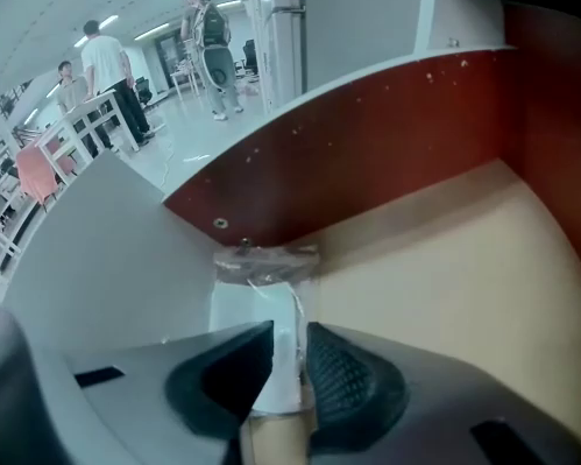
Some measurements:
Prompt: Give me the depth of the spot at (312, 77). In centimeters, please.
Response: Roughly 29.9 cm.

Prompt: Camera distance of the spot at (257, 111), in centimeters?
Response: Roughly 197.7 cm.

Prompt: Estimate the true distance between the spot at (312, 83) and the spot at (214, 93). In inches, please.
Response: Roughly 75.3 in.

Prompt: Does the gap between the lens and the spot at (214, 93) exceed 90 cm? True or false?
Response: True.

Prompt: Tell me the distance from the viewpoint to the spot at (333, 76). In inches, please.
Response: Roughly 11.7 in.

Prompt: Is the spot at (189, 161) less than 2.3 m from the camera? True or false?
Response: True.

